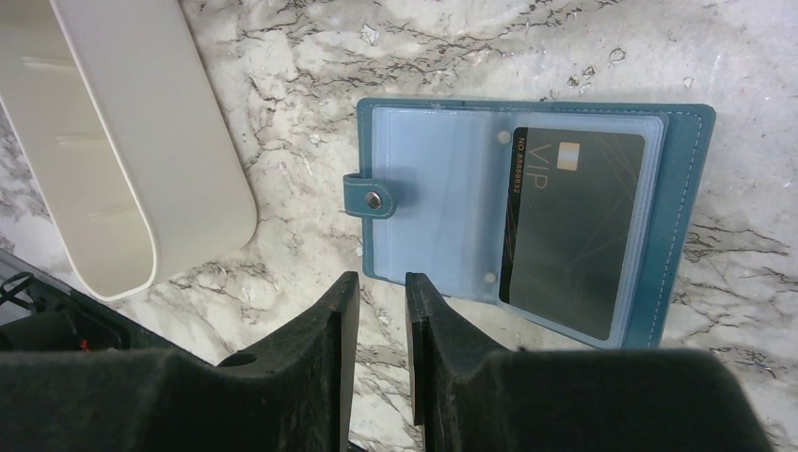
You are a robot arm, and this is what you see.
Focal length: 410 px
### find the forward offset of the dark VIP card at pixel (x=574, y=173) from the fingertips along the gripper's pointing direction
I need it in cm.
The along-axis distance from the fingertips to the dark VIP card at pixel (x=574, y=173) works out to 4.1 cm.

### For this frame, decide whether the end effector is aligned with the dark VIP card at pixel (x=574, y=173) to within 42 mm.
Nope.

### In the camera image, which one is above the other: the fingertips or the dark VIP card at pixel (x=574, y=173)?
In the camera image, the dark VIP card at pixel (x=574, y=173) is above the fingertips.

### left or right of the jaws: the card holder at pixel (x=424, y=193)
The lateral correction needed for the card holder at pixel (x=424, y=193) is to the right.

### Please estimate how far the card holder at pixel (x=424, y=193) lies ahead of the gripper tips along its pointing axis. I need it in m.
The fingertips would come level with the card holder at pixel (x=424, y=193) after a forward move of 0.066 m.

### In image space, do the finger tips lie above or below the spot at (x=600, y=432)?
In the photo, the finger tips are above the spot at (x=600, y=432).

